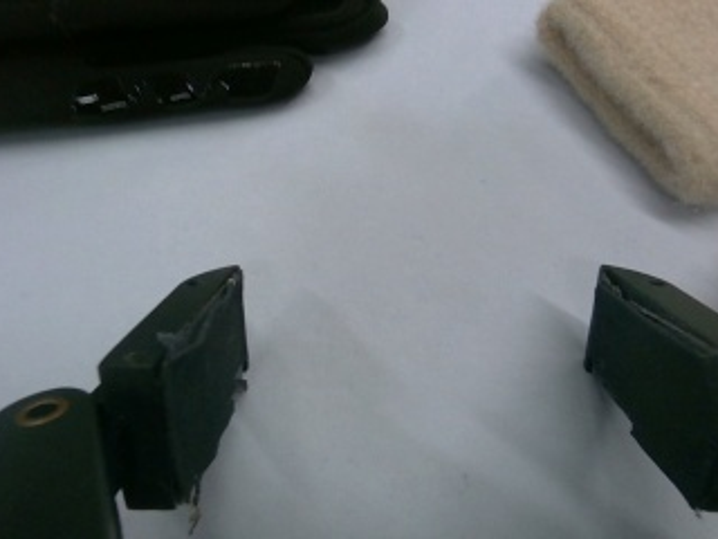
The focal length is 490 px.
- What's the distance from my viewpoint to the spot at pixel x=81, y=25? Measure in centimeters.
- Maybe 13.5 centimeters.
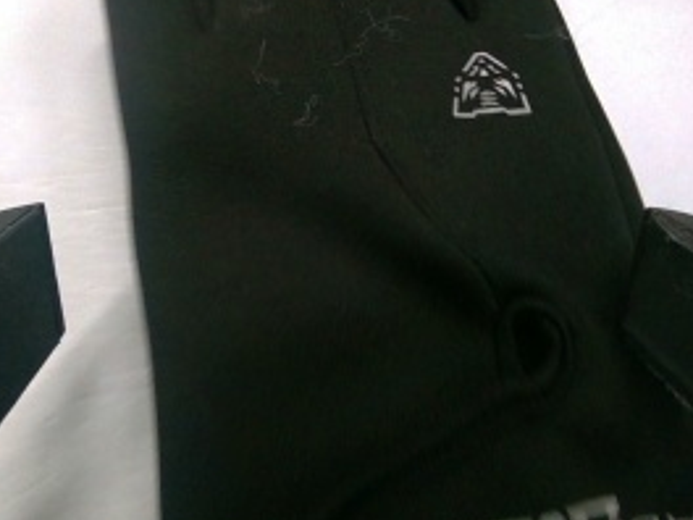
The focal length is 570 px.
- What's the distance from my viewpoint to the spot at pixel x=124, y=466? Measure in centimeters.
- Maybe 11.2 centimeters.
